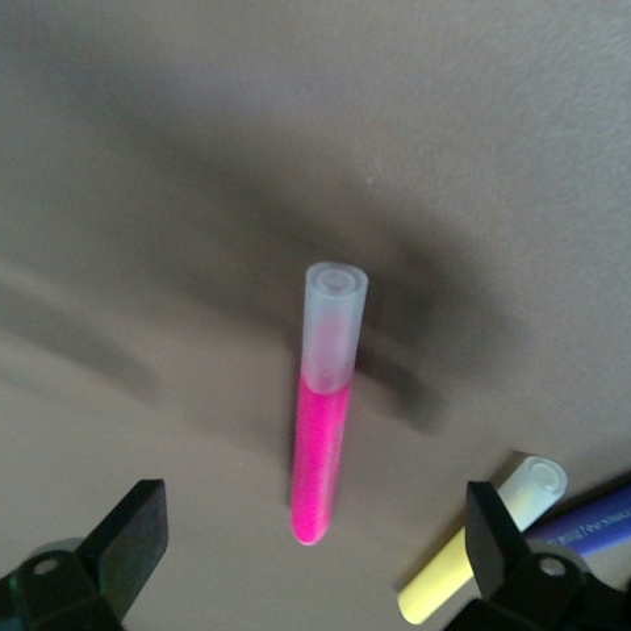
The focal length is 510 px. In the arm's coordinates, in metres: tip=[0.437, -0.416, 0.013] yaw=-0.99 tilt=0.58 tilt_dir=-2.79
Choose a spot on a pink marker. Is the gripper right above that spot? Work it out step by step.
Pink marker: pixel (337, 288)
Going straight down, the gripper lands at: (323, 480)
Error right in the image ≈ 0.007 m
Error up in the image ≈ 0.079 m
Image right, in the arm's axes = (cos(yaw), sin(yaw)) = (cos(-0.99), sin(-0.99)) = (0.549, -0.836)
Image up, in the arm's axes = (-sin(yaw), cos(yaw)) = (0.836, 0.549)
Move = error right × image right + error up × image up = 0.007 × (0.549, -0.836) + 0.079 × (0.836, 0.549) = (0.070, 0.038) m
Goal = tip + move = (0.437, -0.416) + (0.070, 0.038) = (0.507, -0.378) m
Distance to move = √(0.070² + 0.038²) = 0.080 m
Lined up (within 0.02 m)? 0.080 ≥ 0.02, so no
